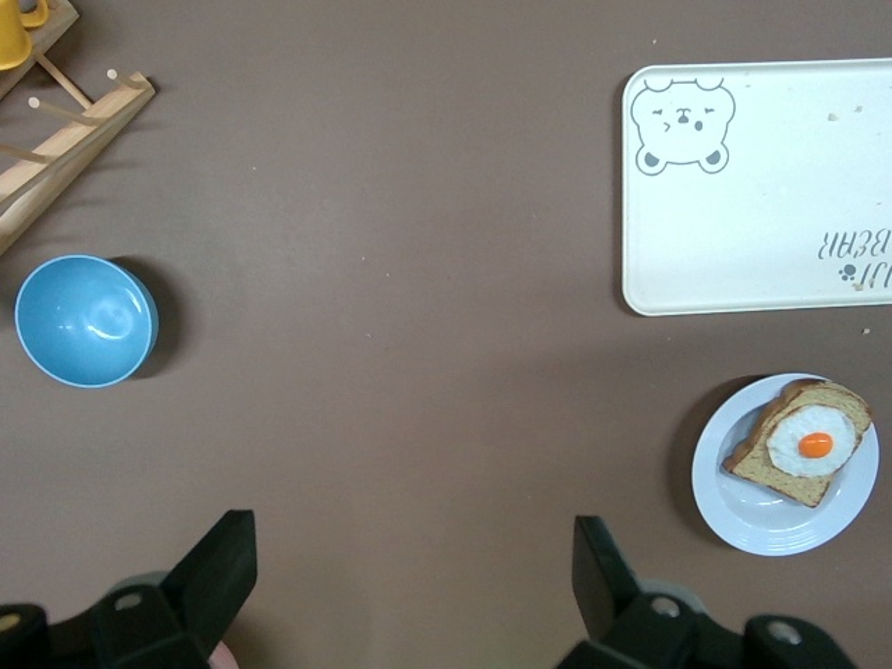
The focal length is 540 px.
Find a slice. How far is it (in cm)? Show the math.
Location: (750, 463)
Opposite edges: (768, 487), (838, 384)
Span in the image = √((838 − 768)² + (487 − 384)²) = 125 px
Real span ≈ 13.5 cm
Depth = focal length × real span / span in the image = 540 × 13.5 / 125 = 58.3 cm
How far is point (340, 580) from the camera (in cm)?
64.6
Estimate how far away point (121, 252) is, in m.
0.581
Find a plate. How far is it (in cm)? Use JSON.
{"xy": [763, 523], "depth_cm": 63.4}
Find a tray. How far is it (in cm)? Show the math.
Location: (757, 163)
Opposite edges: (757, 64), (757, 310)
Span in the image = 310 − 64 = 246 px
Real span ≈ 26.7 cm
Depth = focal length × real span / span in the image = 540 × 26.7 / 246 = 58.6 cm
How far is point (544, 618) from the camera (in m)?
0.665
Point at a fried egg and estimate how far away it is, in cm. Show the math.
Location: (813, 442)
Opposite edges: (767, 441), (855, 441)
Span in the image = 855 − 767 = 88 px
Real span ≈ 9.5 cm
Depth = focal length × real span / span in the image = 540 × 9.5 / 88 = 58.3 cm
